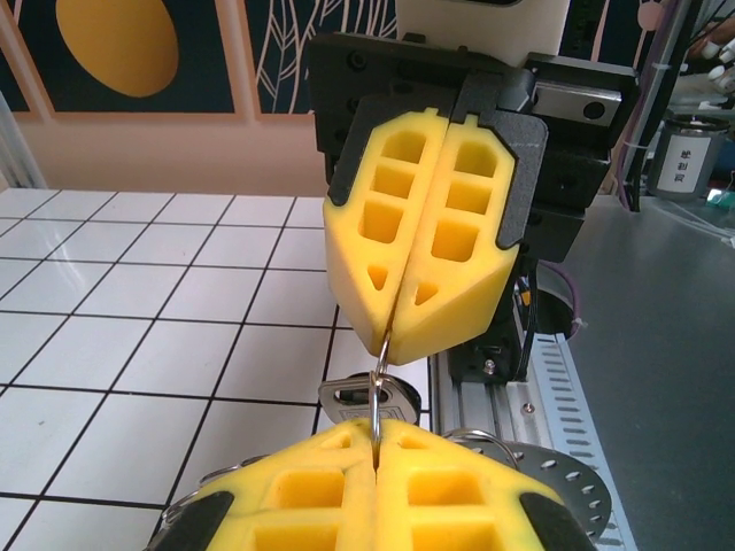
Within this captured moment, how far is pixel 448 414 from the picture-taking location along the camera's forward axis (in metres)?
0.398

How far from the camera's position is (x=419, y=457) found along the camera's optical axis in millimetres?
74

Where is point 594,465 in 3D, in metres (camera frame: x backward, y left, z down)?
(-0.357, -0.182, 0.149)

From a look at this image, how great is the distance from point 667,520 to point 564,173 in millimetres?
314

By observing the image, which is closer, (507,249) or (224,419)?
(507,249)

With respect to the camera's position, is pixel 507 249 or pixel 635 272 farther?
pixel 635 272

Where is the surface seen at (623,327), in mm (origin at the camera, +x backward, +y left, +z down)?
(-480, -274, 53)

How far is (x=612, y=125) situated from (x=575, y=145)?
1.2 centimetres

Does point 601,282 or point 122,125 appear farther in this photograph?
point 122,125

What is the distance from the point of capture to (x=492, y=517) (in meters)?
0.059

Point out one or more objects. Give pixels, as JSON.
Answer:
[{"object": "silver key", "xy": [362, 403]}]

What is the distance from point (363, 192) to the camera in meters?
0.118

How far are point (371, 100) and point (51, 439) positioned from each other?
1.359 ft

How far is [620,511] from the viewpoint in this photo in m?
0.329

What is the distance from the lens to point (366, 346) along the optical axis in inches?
4.48

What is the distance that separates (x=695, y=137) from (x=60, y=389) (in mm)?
840

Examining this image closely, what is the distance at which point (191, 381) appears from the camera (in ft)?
1.412

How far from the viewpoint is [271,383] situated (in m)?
0.428
